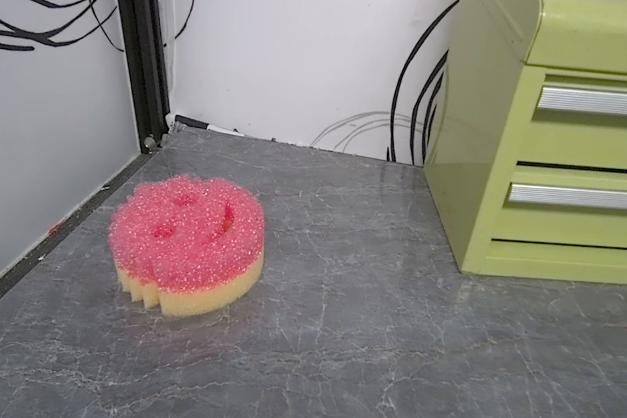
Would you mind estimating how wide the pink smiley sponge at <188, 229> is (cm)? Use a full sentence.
A grasp on the pink smiley sponge at <188, 229> requires a jaw opening of about 9.5 cm.
